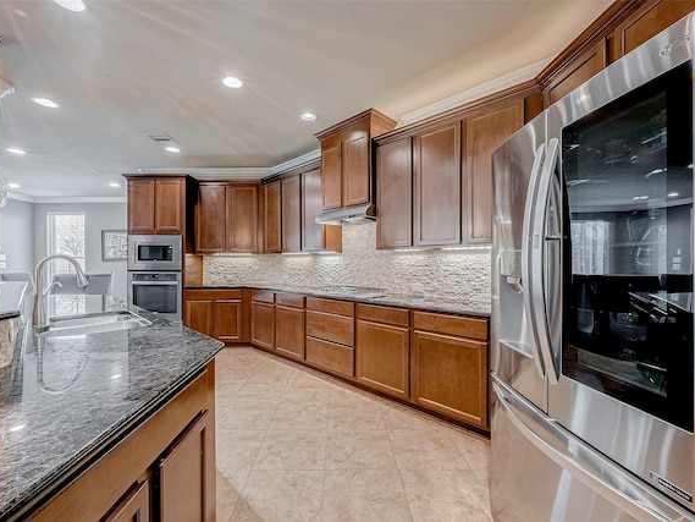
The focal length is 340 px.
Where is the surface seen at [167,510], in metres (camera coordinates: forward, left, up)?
(1.00, 0.55, -0.76)

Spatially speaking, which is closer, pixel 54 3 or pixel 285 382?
pixel 54 3

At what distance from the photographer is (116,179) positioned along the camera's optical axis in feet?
20.3

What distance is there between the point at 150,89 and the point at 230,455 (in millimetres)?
3011

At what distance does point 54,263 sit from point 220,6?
8815mm

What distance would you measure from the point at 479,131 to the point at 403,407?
238 centimetres

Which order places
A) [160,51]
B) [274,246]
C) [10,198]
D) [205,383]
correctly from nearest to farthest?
[205,383]
[160,51]
[274,246]
[10,198]

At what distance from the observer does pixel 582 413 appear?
1.03 metres

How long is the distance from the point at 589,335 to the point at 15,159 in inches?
283

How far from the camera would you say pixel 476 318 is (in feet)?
8.01

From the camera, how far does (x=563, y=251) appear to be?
1129 millimetres

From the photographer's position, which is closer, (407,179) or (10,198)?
(407,179)

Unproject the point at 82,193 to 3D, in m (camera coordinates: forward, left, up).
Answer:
(7.55, 6.11, 1.55)

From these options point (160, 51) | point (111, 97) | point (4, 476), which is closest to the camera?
point (4, 476)

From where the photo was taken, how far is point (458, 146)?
286cm

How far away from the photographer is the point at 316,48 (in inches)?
93.2

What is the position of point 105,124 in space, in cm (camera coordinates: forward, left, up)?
(363, 268, 151)

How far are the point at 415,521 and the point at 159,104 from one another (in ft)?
12.5

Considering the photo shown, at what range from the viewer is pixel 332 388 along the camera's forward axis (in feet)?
11.1

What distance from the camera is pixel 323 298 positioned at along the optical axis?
365 centimetres

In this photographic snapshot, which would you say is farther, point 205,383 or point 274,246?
point 274,246

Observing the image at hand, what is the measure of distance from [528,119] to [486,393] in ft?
6.57

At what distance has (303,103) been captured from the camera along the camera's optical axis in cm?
320
